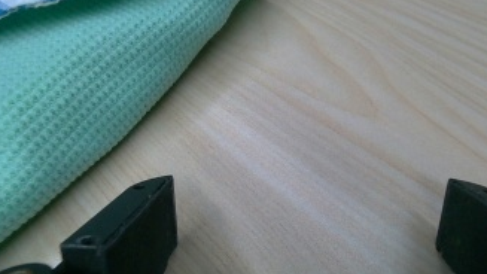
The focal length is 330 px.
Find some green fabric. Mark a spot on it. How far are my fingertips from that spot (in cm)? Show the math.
Where the fingertips would meet: pixel (300, 188), depth ≈ 11.2 cm
Green fabric: pixel (70, 67), depth ≈ 10.4 cm
Forward = object depth − fingertip depth = 10.4 − 11.2 = -0.8 cm
Right of the fingertips ≈ -7.5 cm
Down from the fingertips ≈ -4.0 cm
Straight-line distance = √(forward² + right² + down²) = √((-0.8)² + (-7.5)² + (-4.0)²) = 8.5 cm
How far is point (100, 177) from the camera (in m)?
0.113
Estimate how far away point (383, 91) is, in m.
0.132
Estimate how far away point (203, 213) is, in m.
0.107
